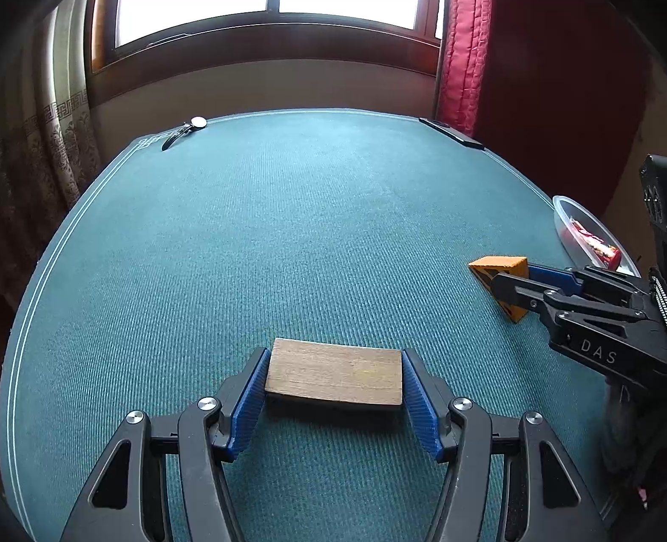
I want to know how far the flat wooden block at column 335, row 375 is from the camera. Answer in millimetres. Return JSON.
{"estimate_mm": 105}
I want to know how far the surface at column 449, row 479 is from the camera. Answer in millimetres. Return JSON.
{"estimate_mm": 44}
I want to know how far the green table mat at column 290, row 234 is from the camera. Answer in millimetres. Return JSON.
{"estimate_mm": 188}
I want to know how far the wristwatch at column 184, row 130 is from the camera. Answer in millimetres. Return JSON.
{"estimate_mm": 340}
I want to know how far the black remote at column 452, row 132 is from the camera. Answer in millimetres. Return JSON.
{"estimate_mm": 463}
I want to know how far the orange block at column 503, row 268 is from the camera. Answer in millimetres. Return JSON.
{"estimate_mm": 153}
